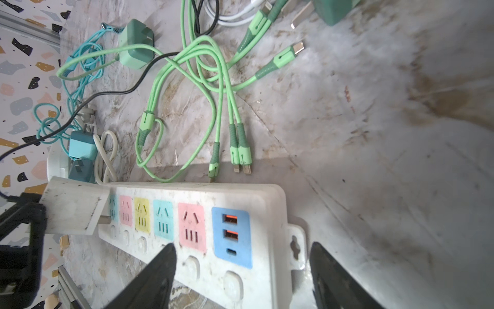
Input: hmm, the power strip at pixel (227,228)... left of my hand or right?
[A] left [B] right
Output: [A] left
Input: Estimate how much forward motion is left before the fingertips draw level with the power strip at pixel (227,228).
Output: 2.2 centimeters
